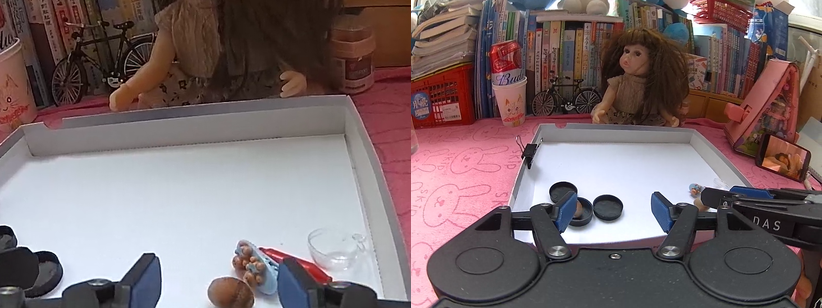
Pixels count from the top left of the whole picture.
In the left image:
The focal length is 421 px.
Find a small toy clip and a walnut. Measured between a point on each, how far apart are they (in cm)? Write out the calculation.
Small toy clip: pixel (256, 266), depth ≈ 20.6 cm
Walnut: pixel (230, 296), depth ≈ 19.4 cm
Gap in the image plane ≈ 1.8 cm
Depth gap = 20.6 − 19.4 = 1.2 cm
Distance = √(gap in the image plane² + depth gap²) = √(1.8² + 1.2²) = 2.2 cm
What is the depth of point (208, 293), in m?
0.203
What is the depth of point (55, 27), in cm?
49.0
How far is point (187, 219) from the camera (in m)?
0.271
